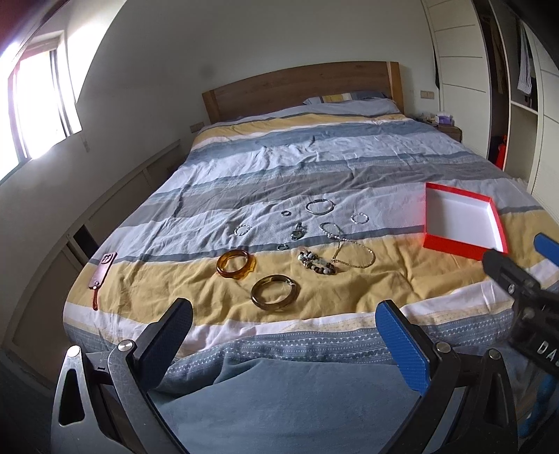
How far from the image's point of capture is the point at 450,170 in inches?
22.40

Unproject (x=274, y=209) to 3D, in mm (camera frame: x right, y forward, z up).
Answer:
(-26, 572, 77)

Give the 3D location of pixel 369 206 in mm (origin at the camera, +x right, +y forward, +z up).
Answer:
(211, 504, 79)

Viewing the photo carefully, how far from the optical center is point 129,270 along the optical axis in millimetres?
484

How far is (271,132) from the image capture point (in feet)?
4.435

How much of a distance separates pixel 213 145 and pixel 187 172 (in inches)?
16.83

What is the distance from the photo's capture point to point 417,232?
40.3 centimetres

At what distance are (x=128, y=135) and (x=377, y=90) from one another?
7.197ft

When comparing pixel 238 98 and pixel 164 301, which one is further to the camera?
pixel 238 98

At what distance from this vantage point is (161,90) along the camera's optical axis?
5.114 feet

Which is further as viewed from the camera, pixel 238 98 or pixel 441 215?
pixel 238 98

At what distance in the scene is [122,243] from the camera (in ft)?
2.046

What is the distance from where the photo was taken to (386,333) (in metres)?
0.092

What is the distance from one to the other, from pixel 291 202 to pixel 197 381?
47.8 cm

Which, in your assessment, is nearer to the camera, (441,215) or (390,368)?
(390,368)

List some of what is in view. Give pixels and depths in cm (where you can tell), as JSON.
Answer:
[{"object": "amber bangle", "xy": [236, 264]}, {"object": "beaded bracelet", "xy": [316, 264]}, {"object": "wooden headboard", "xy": [300, 87], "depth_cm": 157.3}, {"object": "gold chain", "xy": [353, 253]}, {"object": "gold-brown bangle", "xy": [274, 292]}, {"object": "brown phone case", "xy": [101, 276], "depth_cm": 51.3}]

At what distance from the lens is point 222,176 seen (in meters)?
0.864

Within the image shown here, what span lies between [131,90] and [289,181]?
181.8cm
